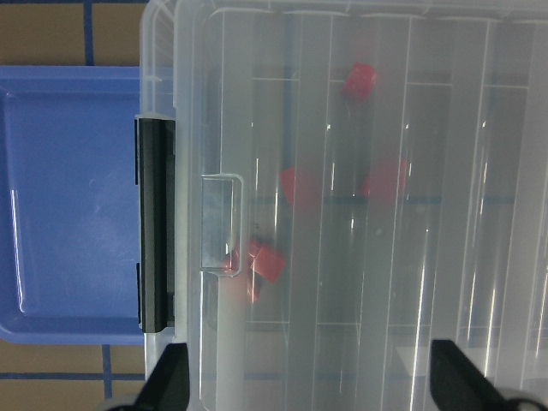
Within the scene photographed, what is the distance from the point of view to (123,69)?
453 mm

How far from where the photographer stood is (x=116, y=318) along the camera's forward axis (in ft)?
1.666

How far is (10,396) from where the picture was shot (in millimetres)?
522

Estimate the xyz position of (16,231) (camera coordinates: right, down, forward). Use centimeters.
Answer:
(-32.3, 3.1, 49.4)

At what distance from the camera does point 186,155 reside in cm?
30.3

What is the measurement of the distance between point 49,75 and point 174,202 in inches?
10.64

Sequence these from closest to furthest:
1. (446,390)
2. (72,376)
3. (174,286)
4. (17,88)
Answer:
(446,390) → (174,286) → (17,88) → (72,376)

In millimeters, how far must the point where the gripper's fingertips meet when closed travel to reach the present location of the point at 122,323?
412

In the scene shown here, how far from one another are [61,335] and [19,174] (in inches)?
8.08

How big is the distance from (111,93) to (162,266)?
0.270m

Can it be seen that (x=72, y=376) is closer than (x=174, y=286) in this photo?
No

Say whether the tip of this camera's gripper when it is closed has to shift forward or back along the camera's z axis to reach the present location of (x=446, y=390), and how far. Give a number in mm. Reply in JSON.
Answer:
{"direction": "back", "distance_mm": 28}

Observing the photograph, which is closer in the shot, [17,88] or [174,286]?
[174,286]

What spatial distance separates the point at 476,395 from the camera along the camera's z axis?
4.38 inches

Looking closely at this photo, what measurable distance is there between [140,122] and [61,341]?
1.135ft

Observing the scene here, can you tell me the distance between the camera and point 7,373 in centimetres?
51.7

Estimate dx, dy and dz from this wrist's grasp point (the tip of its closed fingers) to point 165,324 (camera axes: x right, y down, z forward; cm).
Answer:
(-10.0, 3.6, 15.4)

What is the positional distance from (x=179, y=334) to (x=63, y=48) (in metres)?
0.374

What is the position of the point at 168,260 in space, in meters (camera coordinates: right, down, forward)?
(-0.084, 0.042, 0.310)

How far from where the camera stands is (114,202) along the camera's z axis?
49.1cm

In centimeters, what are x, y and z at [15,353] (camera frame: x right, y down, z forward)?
(-33.8, 19.0, 51.3)

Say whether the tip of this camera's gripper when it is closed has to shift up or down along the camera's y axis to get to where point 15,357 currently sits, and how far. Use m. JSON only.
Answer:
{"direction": "down", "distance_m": 0.138}

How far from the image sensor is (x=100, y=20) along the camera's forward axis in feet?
1.539

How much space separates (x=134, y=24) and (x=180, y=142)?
0.835 ft

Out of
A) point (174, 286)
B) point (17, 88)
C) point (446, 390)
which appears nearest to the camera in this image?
point (446, 390)

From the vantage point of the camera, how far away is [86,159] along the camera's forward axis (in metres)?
0.484

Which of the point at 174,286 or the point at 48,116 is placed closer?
the point at 174,286
